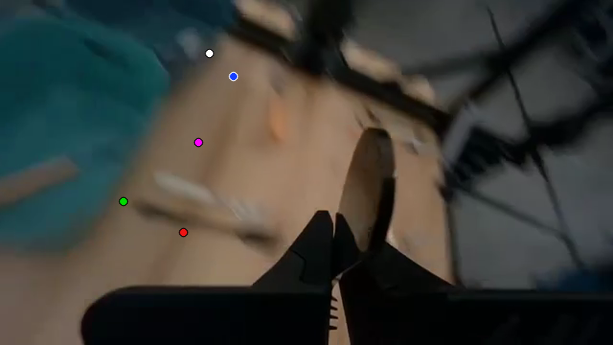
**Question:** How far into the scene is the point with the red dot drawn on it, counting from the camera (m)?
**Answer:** 0.427 m

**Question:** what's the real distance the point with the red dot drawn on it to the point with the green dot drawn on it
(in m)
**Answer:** 0.090 m

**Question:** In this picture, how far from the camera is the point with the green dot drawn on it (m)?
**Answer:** 0.418 m

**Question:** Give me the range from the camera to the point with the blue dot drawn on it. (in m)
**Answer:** 0.619 m

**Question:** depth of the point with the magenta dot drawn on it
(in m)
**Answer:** 0.511 m

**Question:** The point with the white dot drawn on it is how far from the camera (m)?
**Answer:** 0.607 m

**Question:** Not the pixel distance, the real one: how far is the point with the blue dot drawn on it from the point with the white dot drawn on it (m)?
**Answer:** 0.062 m

